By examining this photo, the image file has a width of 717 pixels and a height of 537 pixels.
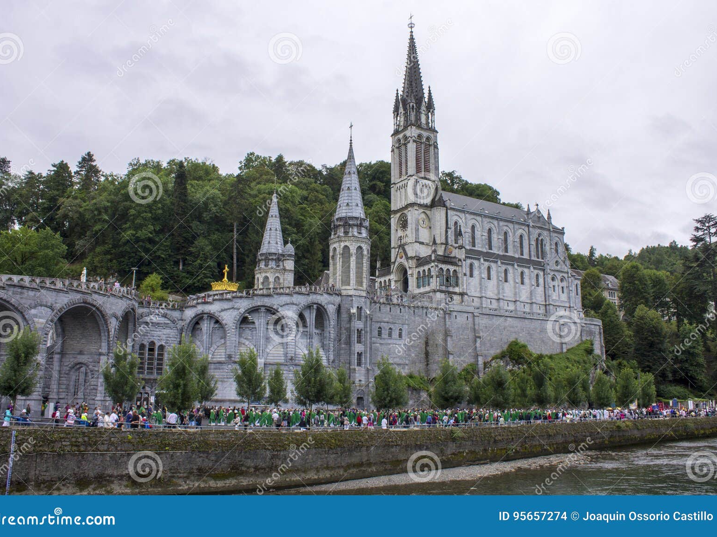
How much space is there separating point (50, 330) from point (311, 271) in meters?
38.7

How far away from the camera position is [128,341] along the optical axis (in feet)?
137

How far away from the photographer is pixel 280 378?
117 feet

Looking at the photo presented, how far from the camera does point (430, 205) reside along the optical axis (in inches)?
2942

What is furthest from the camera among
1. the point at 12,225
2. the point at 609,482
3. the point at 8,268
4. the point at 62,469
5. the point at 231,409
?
the point at 12,225

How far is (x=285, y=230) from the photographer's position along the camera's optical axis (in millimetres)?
72207

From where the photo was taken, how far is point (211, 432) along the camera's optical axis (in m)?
25.8

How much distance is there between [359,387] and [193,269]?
26.0 m

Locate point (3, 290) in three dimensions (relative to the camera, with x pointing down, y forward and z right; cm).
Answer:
(111, 3281, -1804)

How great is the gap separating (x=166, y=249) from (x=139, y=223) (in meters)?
3.69

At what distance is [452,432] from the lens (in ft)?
112

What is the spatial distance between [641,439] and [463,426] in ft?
62.8

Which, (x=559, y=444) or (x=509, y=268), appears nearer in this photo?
(x=559, y=444)

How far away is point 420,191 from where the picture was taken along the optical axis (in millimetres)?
75290

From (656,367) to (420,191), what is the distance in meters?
32.3

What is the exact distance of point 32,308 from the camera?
33846 mm

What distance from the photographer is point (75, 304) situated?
1432 inches

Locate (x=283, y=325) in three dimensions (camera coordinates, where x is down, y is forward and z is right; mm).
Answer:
(3955, 44785, -5179)

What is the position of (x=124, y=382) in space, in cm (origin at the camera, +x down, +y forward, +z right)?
(549, 3117, -1128)

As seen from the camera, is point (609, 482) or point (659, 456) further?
point (659, 456)

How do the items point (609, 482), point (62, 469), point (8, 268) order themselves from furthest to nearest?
point (8, 268) → point (609, 482) → point (62, 469)

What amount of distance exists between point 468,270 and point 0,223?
52.1 metres
